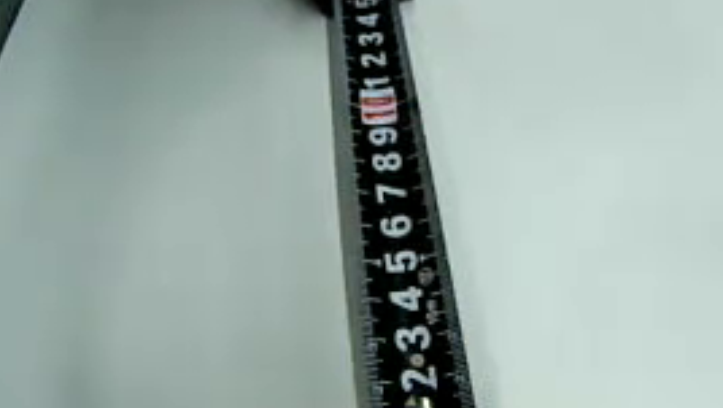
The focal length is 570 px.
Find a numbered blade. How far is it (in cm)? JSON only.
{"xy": [392, 236], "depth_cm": 14.7}
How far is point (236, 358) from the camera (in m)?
0.14
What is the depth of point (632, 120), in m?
0.17
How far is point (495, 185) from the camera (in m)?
0.17
